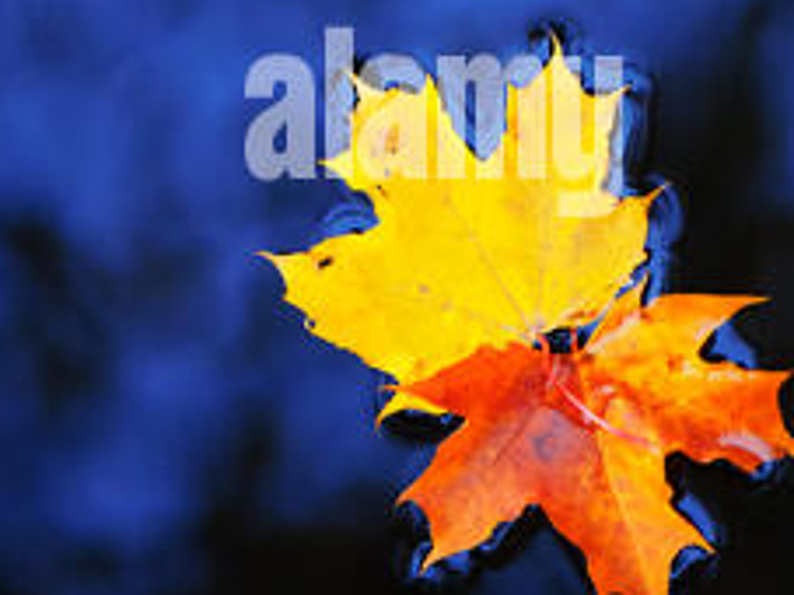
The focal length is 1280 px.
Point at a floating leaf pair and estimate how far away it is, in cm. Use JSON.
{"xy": [536, 330], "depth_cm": 35.5}
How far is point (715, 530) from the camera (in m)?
0.399
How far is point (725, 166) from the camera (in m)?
0.410
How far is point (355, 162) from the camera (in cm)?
39.3
